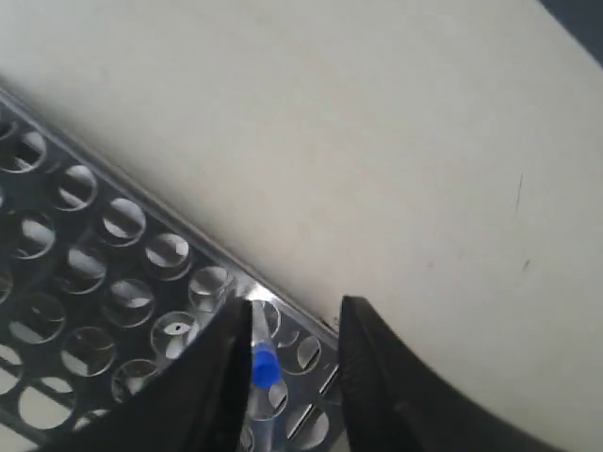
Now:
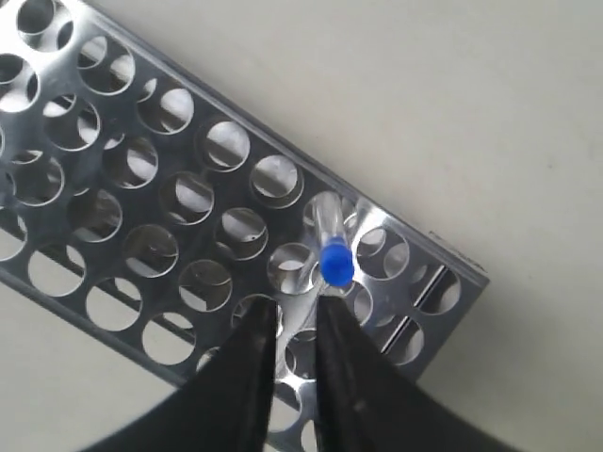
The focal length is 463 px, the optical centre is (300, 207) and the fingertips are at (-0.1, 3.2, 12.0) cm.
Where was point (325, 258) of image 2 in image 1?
[256, 363]
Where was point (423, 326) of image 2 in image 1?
[327, 412]
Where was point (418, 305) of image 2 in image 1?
[323, 391]
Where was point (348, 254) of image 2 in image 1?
[275, 359]
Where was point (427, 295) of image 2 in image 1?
[331, 381]
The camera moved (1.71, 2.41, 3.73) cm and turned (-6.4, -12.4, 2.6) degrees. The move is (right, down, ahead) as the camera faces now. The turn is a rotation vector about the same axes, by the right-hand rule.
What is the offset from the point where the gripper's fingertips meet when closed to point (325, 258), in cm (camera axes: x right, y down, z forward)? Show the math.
In image 1: (256, 363)
Lens distortion: small
With the camera's turn undone = (256, 363) rotated by (6.4, 12.4, -2.6) degrees = (362, 307)
Shift in y = 307 - 258 = 49 px
Pixels from centre = 307 - 207 = 100 px
Depth = (focal length * move down - pixels from centre * move ahead) / shift = (463 * 2.41 - 100 * 3.73) / 49 = (1115.83 - 373) / 49 = 742.83 / 49 = 15.2 cm
Right of the camera = (x - centre x) * depth / focal length = (325 - 300) * 15.2 / 463 = 0.8 cm
Down from the camera = (y - centre y) * depth / focal length = (258 - 207) * 15.2 / 463 = 1.7 cm
Offset = (right, down, depth) - fingertips = (0.8, 1.7, 15.2) - (-0.1, 3.2, 12.0) = (0.9, -1.5, 3.2) cm
Between the fingers? no
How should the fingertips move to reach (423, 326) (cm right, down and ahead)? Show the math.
In image 1: (327, 412)
Lens distortion: small
With the camera's turn undone = (327, 412) rotated by (6.4, 12.4, -2.6) degrees = (435, 355)
Shift in y = 355 - 326 = 29 px
Pixels from centre = 355 - 207 = 148 px
Depth = (focal length * move down - pixels from centre * move ahead) / shift = (463 * 2.41 - 148 * 3.73) / 29 = (1115.83 - 552.04) / 29 = 563.79 / 29 = 19.4 cm
Right of the camera = (x - centre x) * depth / focal length = (423 - 300) * 19.4 / 463 = 5.2 cm
Down from the camera = (y - centre y) * depth / focal length = (326 - 207) * 19.4 / 463 = 5.0 cm
Offset = (right, down, depth) - fingertips = (5.2, 5.0, 19.4) - (-0.1, 3.2, 12.0) = (5.3, 1.8, 7.4) cm
Between the fingers? no
